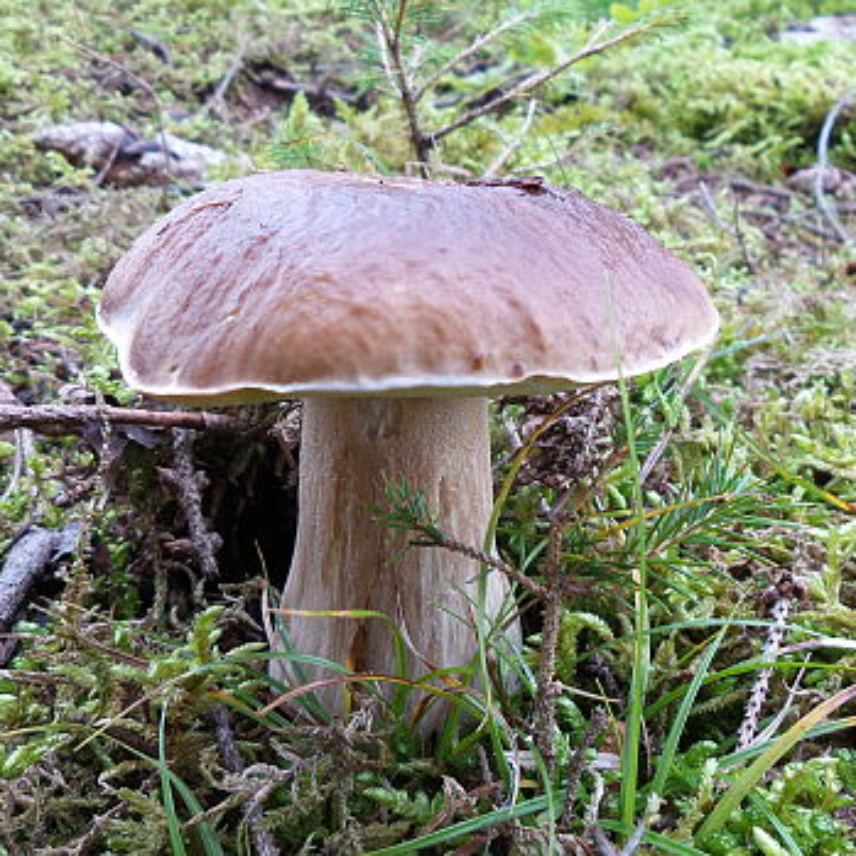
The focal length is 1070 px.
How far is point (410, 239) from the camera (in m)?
0.20
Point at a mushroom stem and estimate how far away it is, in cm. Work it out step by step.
Position in the image: (381, 550)
Opposite edges: (337, 712), (405, 398)
Size in the image = √((405 - 337)² + (712 - 398)²) = 321 px
Actual size ≈ 7.6 cm
Depth = focal length · actual size / size in the image = 1070 · 7.6 / 321 = 25.3 cm
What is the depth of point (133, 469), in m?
0.30
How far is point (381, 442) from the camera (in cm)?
24.5
